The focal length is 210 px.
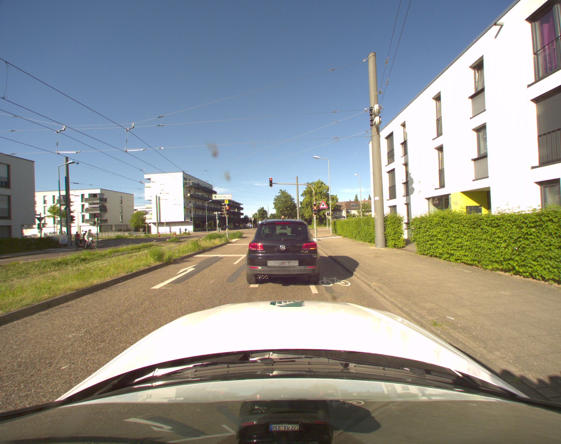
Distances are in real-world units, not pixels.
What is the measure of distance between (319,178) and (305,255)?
48361 mm

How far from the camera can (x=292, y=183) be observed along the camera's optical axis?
1961 centimetres

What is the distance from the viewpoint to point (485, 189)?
31.5 feet

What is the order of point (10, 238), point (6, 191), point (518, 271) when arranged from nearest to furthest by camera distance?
point (518, 271)
point (10, 238)
point (6, 191)

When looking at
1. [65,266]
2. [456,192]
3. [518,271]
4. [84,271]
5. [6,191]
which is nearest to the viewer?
[518,271]

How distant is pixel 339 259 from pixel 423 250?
3.34m

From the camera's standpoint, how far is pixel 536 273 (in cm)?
453

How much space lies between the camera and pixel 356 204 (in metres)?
72.9

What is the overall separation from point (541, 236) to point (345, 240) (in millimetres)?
11107

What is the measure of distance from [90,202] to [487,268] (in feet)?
261

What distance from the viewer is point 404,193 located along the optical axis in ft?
49.8

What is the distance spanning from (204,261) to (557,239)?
9802 mm

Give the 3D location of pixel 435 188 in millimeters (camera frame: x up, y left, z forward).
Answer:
(1805, -8636, 11974)

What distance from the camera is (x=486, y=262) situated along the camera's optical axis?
560 centimetres

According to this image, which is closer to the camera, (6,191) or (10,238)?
(10,238)

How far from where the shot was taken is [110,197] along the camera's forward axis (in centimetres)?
6247

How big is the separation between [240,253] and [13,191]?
26.3 metres

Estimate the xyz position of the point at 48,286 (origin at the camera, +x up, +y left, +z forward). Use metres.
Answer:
(-1.48, 5.42, 4.82)

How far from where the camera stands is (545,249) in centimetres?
427

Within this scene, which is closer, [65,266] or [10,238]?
[65,266]

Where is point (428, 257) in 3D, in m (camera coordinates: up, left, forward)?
(-1.29, -5.12, 7.49)

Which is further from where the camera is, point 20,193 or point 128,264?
point 20,193

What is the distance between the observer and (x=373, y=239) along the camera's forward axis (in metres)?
12.8
